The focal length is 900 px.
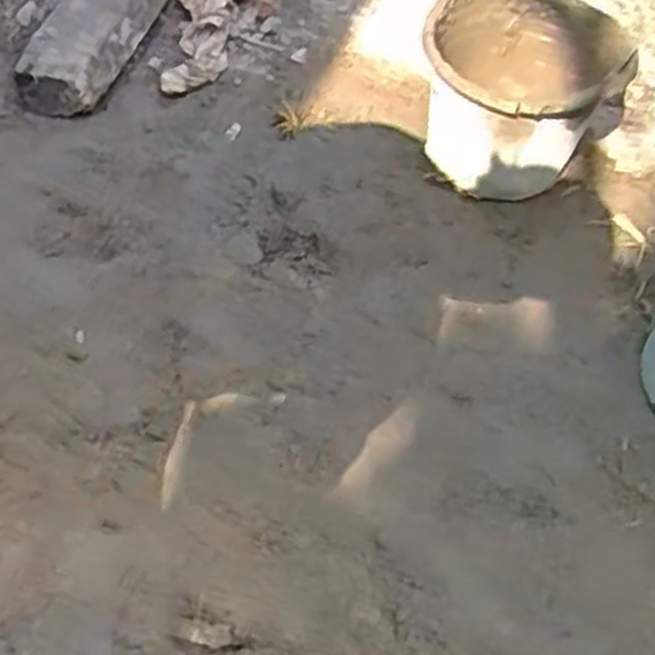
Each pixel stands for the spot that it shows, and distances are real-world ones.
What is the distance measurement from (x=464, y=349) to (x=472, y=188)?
0.281m

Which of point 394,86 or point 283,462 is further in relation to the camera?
point 394,86

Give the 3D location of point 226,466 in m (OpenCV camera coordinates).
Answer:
(-0.118, 0.162, 1.051)

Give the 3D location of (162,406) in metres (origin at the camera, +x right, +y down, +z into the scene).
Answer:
(-0.201, 0.096, 1.091)

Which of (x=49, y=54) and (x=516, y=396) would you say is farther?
(x=49, y=54)

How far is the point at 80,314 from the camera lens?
1.162 m

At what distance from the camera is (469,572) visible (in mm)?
995

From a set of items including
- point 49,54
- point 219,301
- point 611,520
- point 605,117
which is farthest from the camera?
point 605,117

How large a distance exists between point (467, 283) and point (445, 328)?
3.38 inches

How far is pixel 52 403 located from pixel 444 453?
0.476 m

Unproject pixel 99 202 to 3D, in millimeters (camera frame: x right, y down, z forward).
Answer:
(-329, -180, 1280)

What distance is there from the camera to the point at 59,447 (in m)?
1.053

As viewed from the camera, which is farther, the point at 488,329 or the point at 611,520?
the point at 488,329

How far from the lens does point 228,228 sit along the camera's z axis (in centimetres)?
126.2

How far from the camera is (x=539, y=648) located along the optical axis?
0.950 metres

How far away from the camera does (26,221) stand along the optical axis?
125.4cm

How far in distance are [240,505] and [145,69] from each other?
0.778 meters

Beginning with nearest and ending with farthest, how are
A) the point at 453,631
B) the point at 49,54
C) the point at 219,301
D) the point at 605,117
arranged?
the point at 453,631
the point at 219,301
the point at 49,54
the point at 605,117

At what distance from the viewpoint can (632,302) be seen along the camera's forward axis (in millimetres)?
1236

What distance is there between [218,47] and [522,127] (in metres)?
0.586

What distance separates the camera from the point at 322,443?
108.0 centimetres

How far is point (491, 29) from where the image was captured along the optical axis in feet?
4.347

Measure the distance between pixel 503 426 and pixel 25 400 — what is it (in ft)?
1.915
